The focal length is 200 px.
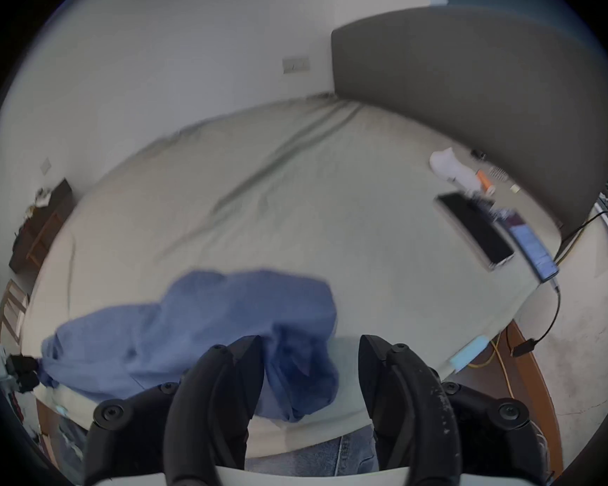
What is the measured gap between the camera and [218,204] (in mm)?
347

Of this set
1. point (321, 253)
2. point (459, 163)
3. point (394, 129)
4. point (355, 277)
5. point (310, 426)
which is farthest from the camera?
point (394, 129)

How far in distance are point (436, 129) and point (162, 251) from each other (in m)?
0.849

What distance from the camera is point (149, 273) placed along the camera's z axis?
0.257m

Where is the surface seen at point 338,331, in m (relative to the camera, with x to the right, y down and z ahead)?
(0.033, 0.086, 0.179)

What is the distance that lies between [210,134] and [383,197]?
32.87 inches

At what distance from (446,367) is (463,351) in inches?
1.04

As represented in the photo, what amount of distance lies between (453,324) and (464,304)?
30 millimetres

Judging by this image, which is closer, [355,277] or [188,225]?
[355,277]

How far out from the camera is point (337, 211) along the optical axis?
0.964 feet

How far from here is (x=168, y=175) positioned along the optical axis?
20.20 inches

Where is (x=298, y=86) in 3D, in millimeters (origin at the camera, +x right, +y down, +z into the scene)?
(-51, -1062, 1088)

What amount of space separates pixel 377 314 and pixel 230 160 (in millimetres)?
498

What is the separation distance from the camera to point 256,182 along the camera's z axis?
1.248 ft

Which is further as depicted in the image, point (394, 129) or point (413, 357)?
point (394, 129)

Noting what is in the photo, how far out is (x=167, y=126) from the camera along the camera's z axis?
1001 mm

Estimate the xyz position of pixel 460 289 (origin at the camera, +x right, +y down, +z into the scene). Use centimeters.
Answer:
(18.4, 5.4, 18.3)

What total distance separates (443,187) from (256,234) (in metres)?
0.346

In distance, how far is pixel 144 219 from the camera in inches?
14.42

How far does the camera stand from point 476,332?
0.145 m

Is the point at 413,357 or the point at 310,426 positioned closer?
the point at 413,357

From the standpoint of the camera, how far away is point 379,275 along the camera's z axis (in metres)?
0.214

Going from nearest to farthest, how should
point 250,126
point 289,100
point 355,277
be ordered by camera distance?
1. point 355,277
2. point 250,126
3. point 289,100
